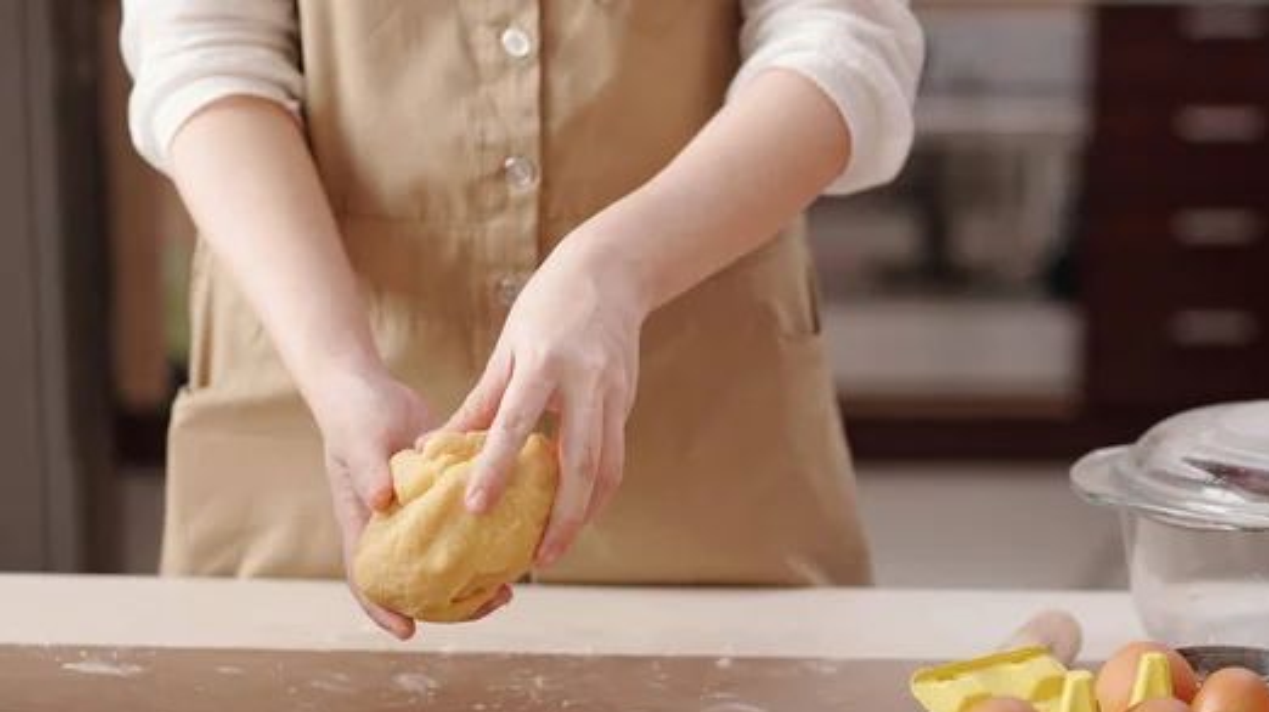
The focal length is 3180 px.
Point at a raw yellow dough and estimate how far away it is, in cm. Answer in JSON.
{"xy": [450, 535], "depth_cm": 152.7}
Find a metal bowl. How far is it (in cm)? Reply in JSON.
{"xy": [1262, 669], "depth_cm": 153.7}
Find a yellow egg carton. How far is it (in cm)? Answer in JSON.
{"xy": [1058, 703], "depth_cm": 148.9}
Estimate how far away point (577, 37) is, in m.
1.828
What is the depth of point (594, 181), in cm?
184.5
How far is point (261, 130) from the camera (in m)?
1.777
